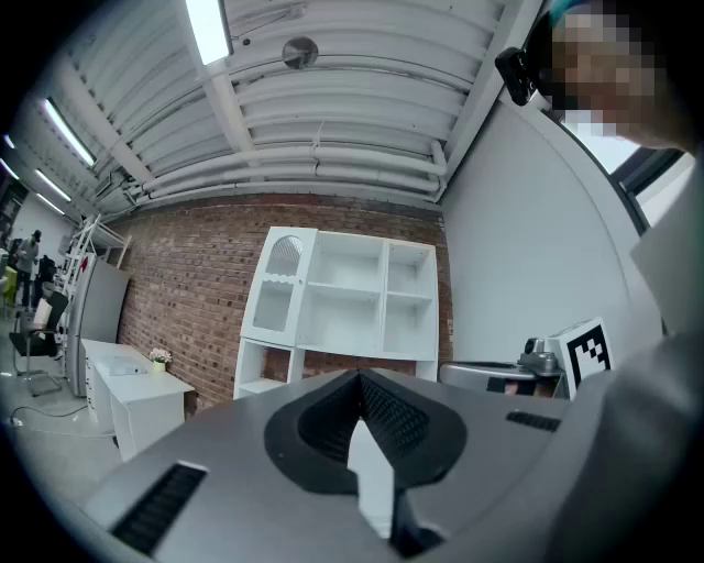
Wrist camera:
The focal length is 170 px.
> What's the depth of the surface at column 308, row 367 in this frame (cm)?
96.6
